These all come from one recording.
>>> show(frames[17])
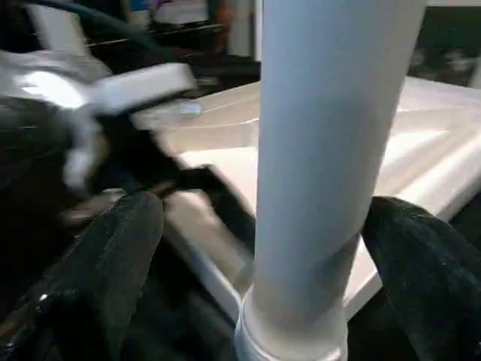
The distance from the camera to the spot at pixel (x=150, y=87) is 0.200 m.
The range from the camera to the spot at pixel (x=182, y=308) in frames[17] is 0.211 m.
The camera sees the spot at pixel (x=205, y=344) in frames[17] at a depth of 0.189 m.
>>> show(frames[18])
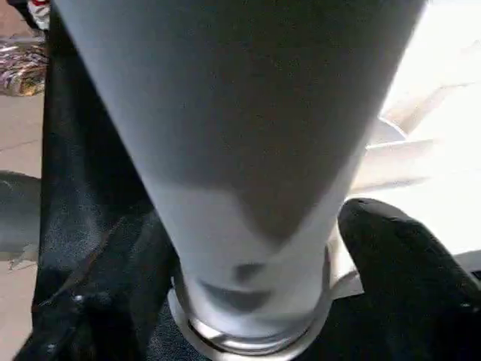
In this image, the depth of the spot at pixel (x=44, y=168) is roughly 0.168 m.
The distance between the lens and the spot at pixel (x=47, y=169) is 0.167 m.
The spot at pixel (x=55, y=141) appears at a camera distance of 0.176 m.
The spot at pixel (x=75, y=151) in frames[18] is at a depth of 0.174 m.
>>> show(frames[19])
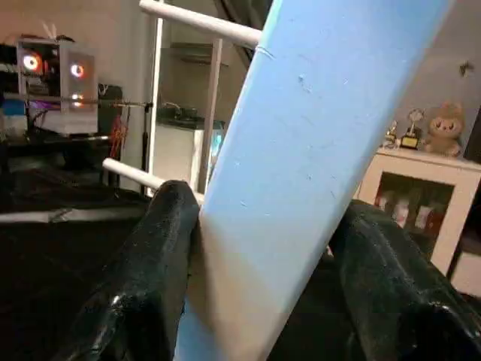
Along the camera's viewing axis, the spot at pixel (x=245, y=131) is 0.088 m out.
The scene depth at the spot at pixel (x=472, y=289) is 0.973 m.
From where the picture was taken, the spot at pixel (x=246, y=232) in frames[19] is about 0.089 m away.
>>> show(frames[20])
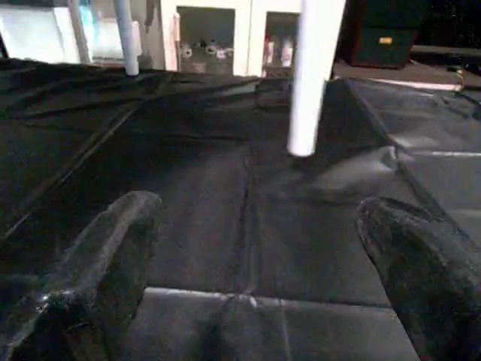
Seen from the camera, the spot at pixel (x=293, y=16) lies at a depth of 1.136 m.
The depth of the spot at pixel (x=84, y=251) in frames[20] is 0.063 m.
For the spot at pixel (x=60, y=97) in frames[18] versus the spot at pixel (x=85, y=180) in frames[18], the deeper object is the spot at pixel (x=60, y=97) in frames[18].
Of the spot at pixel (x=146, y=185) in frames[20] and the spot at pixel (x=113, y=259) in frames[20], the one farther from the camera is the spot at pixel (x=146, y=185) in frames[20].
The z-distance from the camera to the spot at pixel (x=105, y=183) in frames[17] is 0.217 m.
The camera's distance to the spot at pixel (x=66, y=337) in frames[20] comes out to 0.054 m.
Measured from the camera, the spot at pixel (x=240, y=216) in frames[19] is 0.089 m away.
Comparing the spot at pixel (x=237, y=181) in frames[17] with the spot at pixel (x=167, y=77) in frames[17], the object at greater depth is the spot at pixel (x=237, y=181) in frames[17].
